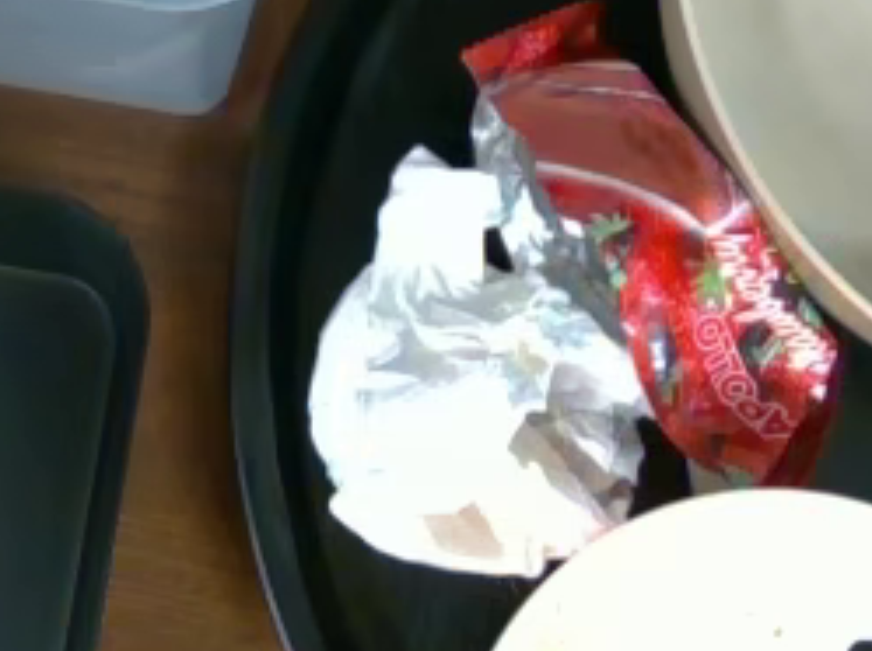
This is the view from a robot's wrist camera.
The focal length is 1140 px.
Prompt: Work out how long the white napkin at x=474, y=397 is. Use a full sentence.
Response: End to end, the white napkin at x=474, y=397 spans about 3.8 inches.

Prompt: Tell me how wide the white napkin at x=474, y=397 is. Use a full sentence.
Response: In reality, the white napkin at x=474, y=397 is 2.7 inches wide.

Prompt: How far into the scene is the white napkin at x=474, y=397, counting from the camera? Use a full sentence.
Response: The distance from the camera to the white napkin at x=474, y=397 is 9.1 inches.

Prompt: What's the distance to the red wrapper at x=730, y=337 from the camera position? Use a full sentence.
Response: In camera coordinates, the red wrapper at x=730, y=337 has a depth of 9.5 inches.

